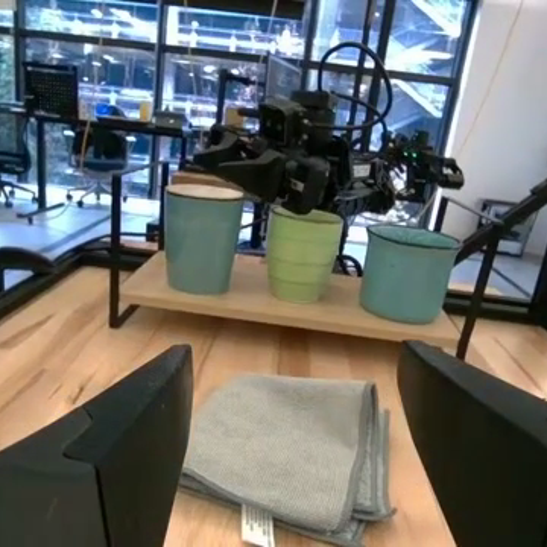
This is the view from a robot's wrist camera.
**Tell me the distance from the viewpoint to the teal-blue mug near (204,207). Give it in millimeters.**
550

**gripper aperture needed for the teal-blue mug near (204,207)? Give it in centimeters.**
8.6

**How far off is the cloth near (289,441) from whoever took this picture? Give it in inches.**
15.1

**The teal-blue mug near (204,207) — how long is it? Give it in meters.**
0.127

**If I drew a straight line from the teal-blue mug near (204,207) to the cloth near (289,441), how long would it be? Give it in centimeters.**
27.7

